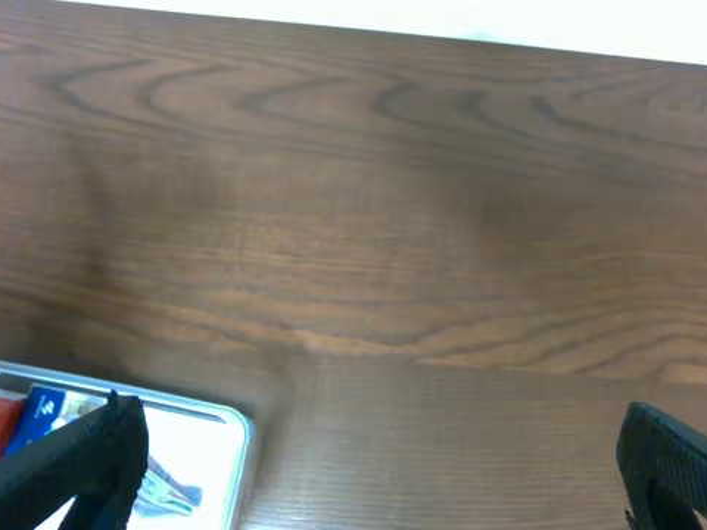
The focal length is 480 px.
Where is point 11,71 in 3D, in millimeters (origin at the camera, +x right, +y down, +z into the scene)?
(-351, -199, 508)

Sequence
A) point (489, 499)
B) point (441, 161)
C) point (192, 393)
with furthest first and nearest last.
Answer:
1. point (441, 161)
2. point (192, 393)
3. point (489, 499)

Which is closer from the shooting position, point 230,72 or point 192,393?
point 192,393

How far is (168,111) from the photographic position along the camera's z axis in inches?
19.41

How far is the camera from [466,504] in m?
0.391

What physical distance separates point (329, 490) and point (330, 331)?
13.2 cm

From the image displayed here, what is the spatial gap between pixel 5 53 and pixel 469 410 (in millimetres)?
586

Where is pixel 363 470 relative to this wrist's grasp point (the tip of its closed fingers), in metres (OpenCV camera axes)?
(0.003, 0.138, 0.305)

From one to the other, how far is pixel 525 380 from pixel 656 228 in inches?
8.04

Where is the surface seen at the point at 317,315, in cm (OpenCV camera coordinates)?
(-3.2, 4.6, 43.5)

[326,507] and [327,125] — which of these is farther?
[327,125]

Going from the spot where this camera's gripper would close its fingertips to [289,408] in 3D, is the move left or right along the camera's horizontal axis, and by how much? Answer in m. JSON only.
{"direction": "left", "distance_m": 0.060}

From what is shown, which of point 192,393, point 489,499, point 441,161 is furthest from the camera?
point 441,161

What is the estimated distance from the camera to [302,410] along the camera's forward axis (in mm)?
414

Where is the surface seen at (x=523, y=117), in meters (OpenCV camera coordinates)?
(0.178, -0.154, 0.486)

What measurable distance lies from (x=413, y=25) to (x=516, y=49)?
11.5 centimetres

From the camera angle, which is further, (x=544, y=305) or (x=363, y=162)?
(x=363, y=162)

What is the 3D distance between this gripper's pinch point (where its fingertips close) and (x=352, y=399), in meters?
0.331

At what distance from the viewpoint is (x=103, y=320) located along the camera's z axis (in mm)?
438

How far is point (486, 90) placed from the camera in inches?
19.49

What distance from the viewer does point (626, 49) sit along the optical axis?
1.649ft

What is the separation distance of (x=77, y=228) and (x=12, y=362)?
0.419ft

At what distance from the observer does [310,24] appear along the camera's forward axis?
0.518 meters

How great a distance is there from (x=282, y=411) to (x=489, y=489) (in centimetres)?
18.7

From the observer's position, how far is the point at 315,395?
0.417 metres

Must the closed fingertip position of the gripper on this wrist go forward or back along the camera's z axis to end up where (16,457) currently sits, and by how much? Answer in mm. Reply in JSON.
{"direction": "back", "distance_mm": 24}

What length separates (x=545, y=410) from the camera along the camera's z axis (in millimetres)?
409
